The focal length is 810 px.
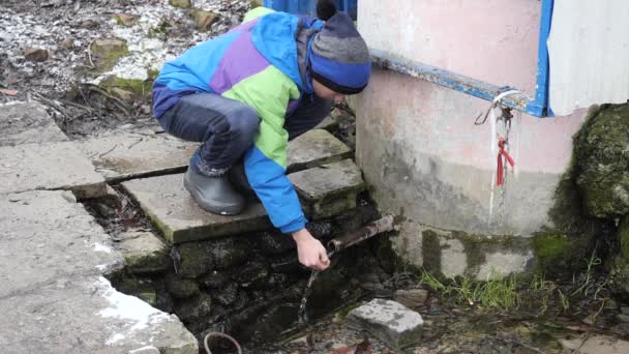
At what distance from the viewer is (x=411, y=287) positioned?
352cm

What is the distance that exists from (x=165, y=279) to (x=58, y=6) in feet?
8.33

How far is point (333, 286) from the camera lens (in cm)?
358

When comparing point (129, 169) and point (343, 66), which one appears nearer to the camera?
point (343, 66)

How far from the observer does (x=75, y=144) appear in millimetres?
3754

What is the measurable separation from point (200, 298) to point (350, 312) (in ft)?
1.98

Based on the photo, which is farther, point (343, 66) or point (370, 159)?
point (370, 159)

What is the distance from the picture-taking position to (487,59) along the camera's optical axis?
3.07 m

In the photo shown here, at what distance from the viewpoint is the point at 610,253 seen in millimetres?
3441

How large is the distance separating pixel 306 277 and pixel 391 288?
375 mm

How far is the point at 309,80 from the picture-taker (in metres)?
3.09

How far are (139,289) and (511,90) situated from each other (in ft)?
5.04

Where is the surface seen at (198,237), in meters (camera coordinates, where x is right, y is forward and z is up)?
(-0.46, 3.20, -0.24)

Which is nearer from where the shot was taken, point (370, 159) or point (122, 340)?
point (122, 340)

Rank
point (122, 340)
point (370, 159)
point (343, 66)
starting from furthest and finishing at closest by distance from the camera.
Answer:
point (370, 159) → point (343, 66) → point (122, 340)

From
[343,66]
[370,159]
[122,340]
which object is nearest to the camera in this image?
[122,340]

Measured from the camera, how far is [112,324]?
2.44m

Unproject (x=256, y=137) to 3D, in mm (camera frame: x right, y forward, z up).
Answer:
(-217, 3016, 148)

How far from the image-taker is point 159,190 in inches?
137

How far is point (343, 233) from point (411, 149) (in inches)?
19.6

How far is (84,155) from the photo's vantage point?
3.61 m

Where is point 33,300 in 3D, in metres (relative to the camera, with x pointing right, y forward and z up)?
(-0.88, 2.55, -0.39)

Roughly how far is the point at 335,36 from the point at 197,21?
7.01 feet
